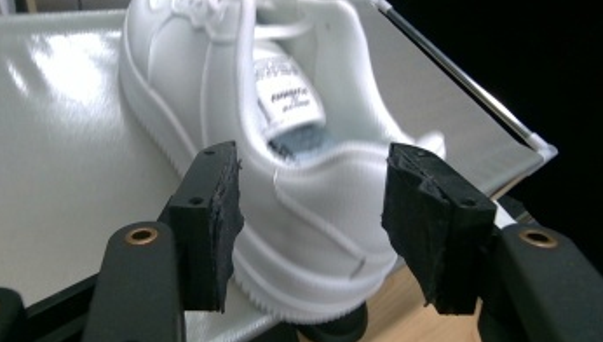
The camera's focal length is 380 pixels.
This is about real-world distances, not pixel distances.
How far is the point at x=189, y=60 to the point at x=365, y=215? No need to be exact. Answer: 0.13 m
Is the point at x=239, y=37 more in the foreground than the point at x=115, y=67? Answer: Yes
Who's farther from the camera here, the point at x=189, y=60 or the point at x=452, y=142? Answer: The point at x=452, y=142
